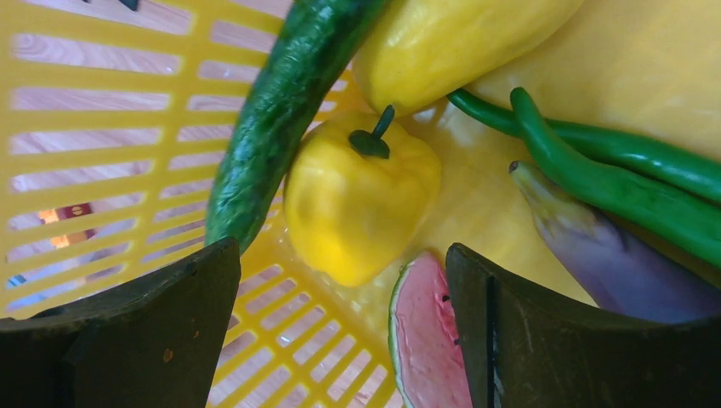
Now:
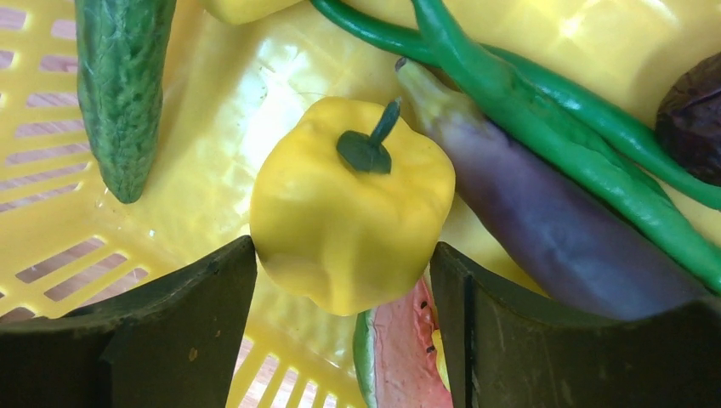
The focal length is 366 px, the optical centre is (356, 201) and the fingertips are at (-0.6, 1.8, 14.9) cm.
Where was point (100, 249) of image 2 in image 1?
[279, 275]
